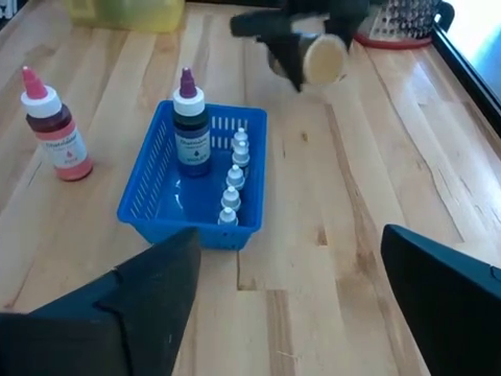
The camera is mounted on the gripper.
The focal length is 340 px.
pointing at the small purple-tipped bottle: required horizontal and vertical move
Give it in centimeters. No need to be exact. left 8, then up 1
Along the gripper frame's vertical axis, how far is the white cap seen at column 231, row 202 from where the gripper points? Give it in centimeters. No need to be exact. down 6
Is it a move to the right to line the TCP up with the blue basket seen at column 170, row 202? no
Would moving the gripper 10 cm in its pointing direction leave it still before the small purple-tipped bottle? yes
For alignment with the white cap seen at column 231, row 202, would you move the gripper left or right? left
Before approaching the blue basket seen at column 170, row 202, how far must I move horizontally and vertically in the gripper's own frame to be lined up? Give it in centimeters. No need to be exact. left 11, then down 8
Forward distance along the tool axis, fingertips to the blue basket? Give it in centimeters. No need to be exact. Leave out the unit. 22
